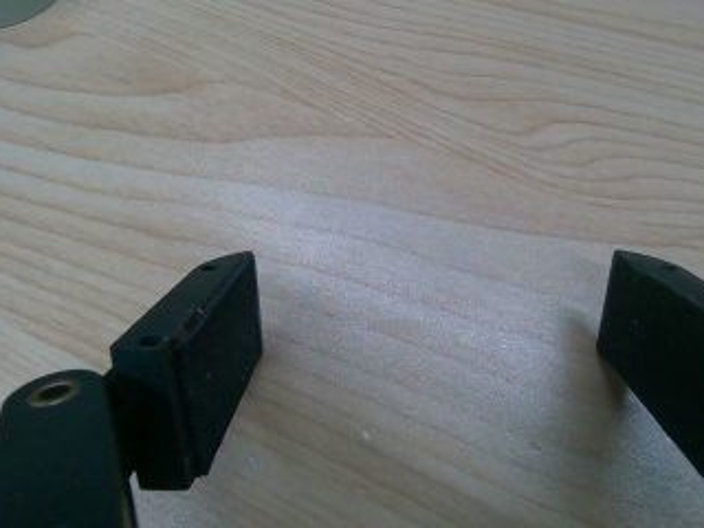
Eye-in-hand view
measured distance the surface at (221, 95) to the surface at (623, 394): 13.1 centimetres
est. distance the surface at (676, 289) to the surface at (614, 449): 4.0 centimetres
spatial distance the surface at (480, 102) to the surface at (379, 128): 3.1 centimetres
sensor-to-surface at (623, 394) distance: 9.5 centimetres
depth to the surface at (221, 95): 14.4 centimetres
